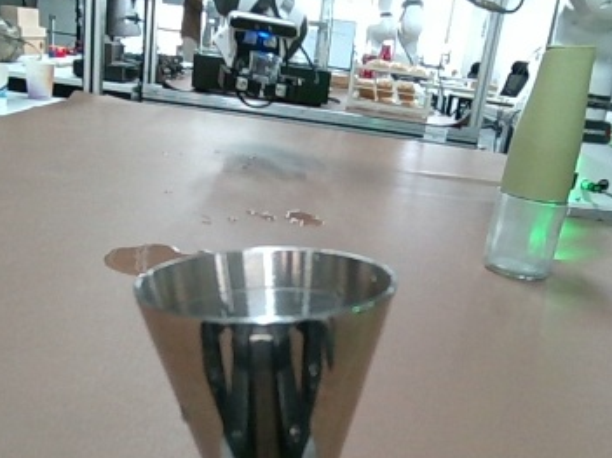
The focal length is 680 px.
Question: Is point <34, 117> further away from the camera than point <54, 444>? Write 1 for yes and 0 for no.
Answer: 1

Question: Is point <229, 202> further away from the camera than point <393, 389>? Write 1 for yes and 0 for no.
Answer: 1

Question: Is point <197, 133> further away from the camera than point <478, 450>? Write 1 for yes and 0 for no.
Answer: 1

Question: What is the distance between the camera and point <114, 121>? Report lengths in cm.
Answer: about 142.8 centimetres

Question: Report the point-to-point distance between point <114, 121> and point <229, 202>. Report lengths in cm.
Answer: about 67.5 centimetres

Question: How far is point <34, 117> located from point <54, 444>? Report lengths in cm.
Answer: about 113.6 centimetres

